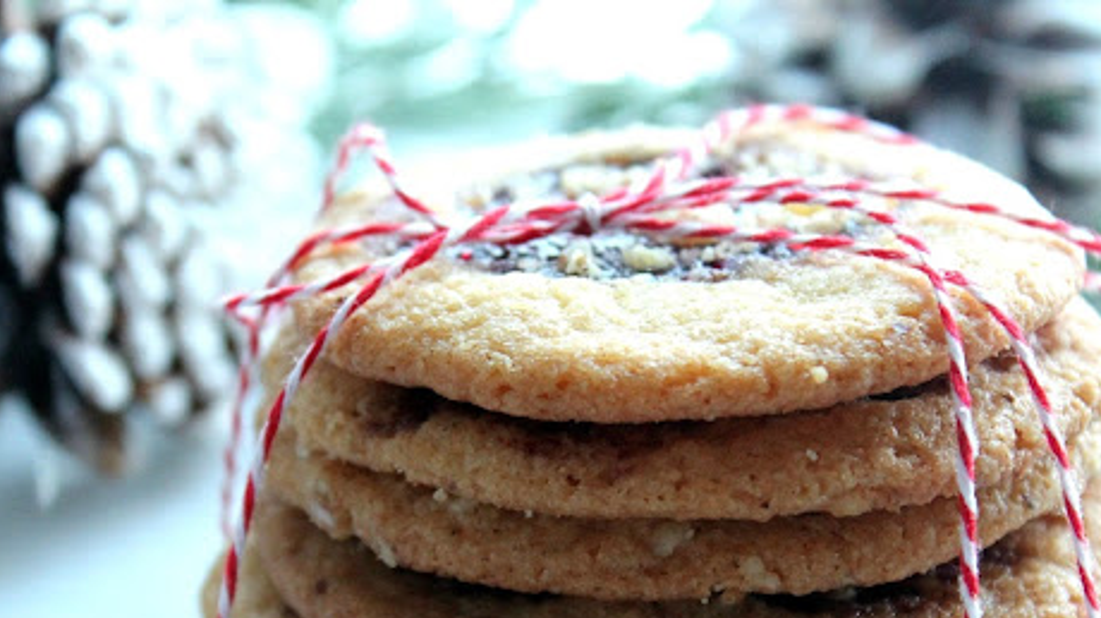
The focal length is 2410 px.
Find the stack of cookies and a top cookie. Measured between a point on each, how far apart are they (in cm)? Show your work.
Stack of cookies: at (676, 540), depth ≈ 19.9 cm
Top cookie: at (690, 295), depth ≈ 20.4 cm
Offset across the image ≈ 2.1 cm
Depth offset = 20.4 − 19.9 = 0.5 cm
Total distance = √(offset across the image² + depth offset²) = √(2.1² + 0.5²) = 2.2 cm
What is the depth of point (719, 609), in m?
0.205
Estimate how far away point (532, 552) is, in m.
0.200
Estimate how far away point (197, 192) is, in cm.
28.8
